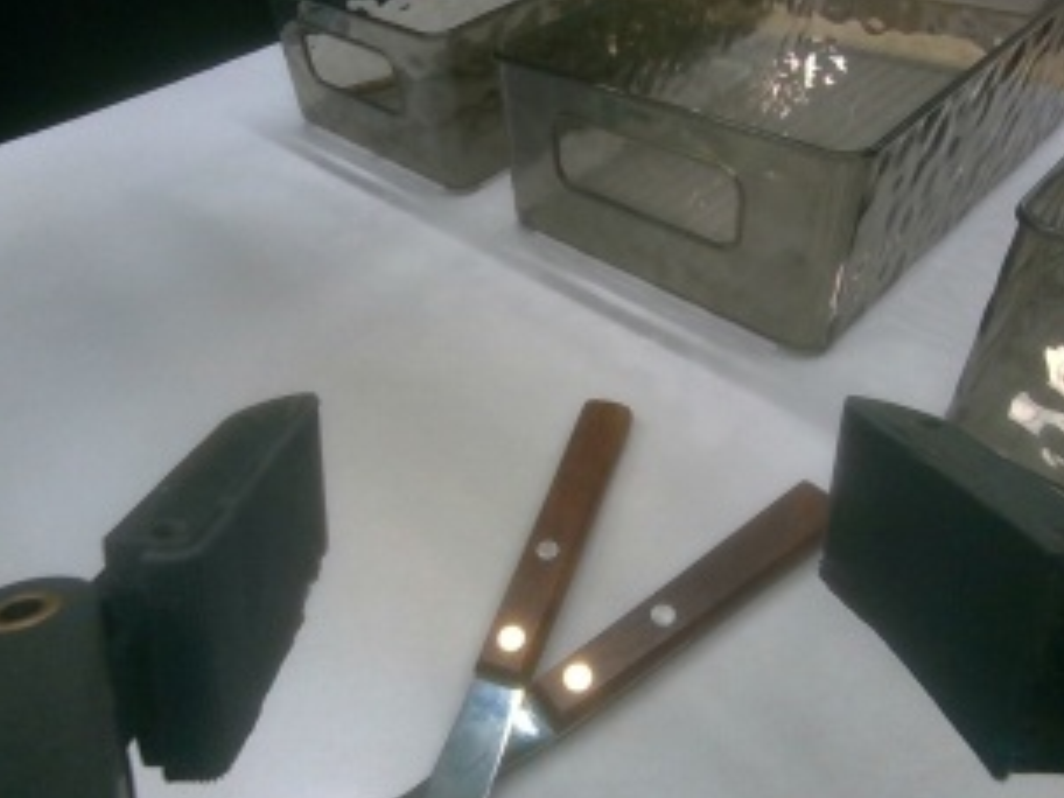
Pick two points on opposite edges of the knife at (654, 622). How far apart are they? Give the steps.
True size ~ 1.3 cm
Endpoints: (641, 605), (675, 650)
Size in the image = sqrt((675 - 641)**2 + (650 - 605)**2) = 56 px
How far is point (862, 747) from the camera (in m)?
0.172
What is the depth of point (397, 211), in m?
0.365
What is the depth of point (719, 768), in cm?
17.2
